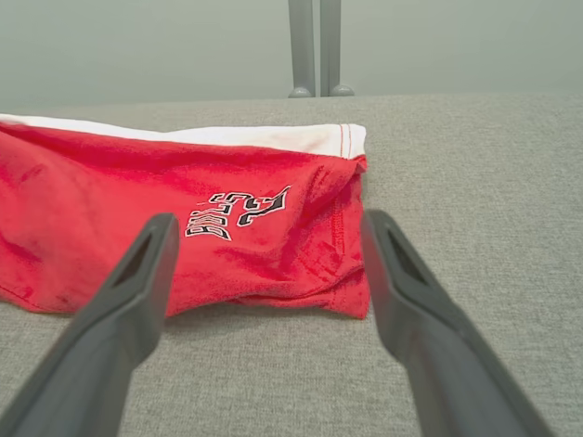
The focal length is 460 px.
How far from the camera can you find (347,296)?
23.0 centimetres

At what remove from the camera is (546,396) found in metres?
0.201

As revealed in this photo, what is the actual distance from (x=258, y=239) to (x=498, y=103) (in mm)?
294

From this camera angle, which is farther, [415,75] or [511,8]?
[415,75]

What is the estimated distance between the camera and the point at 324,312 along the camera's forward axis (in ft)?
0.766

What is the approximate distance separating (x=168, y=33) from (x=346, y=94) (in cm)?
30.9

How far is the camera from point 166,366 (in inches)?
8.44

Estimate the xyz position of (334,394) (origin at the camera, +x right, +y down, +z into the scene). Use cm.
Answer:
(1.8, 7.5, 20.3)

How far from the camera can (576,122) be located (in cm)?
37.7

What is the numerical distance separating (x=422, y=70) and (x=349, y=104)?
0.364 m

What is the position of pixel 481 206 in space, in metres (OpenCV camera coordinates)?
(0.117, -0.008, 0.292)

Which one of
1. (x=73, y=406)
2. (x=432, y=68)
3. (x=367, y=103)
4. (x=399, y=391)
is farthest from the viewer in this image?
(x=432, y=68)

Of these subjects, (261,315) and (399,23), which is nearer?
(261,315)

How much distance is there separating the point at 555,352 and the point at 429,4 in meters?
0.592

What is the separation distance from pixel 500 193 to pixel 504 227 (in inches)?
1.37

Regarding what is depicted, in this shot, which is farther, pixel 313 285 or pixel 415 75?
pixel 415 75

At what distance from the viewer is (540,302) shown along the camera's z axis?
9.29 inches

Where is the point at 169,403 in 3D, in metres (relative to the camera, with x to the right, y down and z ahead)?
(-0.053, 0.081, 0.202)

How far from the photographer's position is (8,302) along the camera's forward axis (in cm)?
24.5

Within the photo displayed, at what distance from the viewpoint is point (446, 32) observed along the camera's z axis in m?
0.693

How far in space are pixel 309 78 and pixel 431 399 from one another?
73.3 cm

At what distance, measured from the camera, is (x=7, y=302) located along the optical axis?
0.245 m

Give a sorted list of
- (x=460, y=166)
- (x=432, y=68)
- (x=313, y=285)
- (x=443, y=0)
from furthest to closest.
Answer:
(x=432, y=68) > (x=443, y=0) > (x=460, y=166) > (x=313, y=285)
